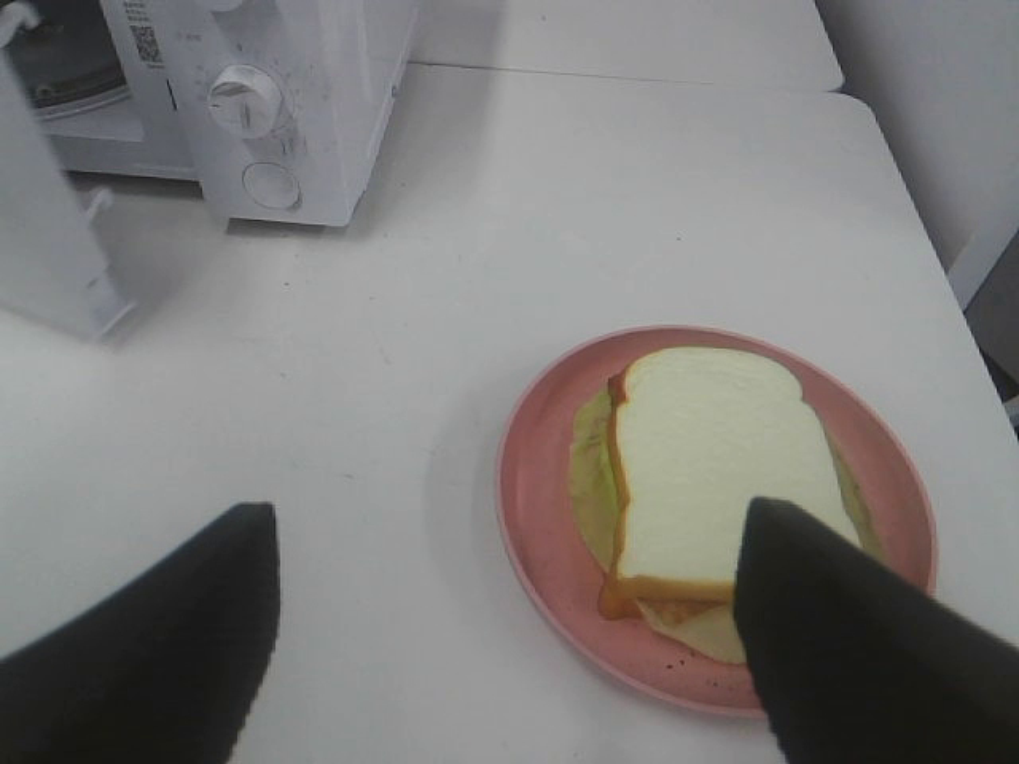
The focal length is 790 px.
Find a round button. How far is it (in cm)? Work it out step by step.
Location: (271, 183)
Opposite edges: (244, 186), (298, 186)
Size in the image = 298 − 244 = 54 px
Actual size ≈ 3.5 cm
Distance = focal length × actual size / size in the image = 790 × 3.5 / 54 = 51.2 cm
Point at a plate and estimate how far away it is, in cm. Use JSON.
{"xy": [558, 569], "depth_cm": 37.3}
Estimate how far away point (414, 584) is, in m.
0.37
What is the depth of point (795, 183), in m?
0.60
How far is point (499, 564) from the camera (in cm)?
38.1
